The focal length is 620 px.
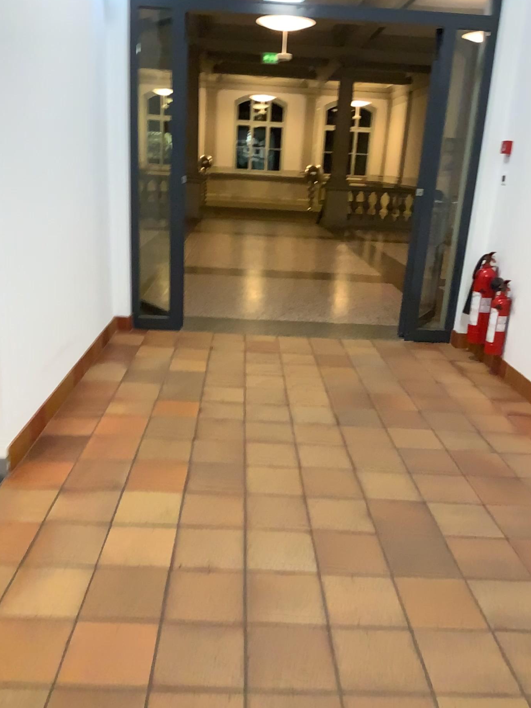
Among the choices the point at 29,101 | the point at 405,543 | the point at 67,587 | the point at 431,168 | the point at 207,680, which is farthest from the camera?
the point at 431,168

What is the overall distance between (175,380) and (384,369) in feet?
4.74

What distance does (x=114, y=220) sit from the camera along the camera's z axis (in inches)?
176

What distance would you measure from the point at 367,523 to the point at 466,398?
1.66 metres

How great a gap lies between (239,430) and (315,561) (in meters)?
1.09

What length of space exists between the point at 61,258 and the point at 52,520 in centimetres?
150

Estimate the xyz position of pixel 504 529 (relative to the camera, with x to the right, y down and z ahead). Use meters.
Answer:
(0.93, 0.69, 2.45)

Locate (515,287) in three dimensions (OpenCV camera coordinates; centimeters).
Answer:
(167, -44, 414)

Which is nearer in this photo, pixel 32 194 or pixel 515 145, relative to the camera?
pixel 32 194

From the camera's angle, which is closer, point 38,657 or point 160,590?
point 38,657

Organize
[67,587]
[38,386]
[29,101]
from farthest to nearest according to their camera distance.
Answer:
1. [38,386]
2. [29,101]
3. [67,587]

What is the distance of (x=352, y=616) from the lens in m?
1.95

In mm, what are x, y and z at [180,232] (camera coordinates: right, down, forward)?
(-653, -941, 4781)

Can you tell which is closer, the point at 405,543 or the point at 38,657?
the point at 38,657

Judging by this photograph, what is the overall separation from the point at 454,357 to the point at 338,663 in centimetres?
318

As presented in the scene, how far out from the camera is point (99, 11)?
382 centimetres

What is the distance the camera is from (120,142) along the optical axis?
443 cm

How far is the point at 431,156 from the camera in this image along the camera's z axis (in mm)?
4589

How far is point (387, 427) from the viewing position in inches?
132

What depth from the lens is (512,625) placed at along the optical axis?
1.95m

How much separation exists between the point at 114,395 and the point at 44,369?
0.53 m

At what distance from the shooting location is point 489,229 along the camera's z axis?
177 inches

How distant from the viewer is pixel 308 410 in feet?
11.5
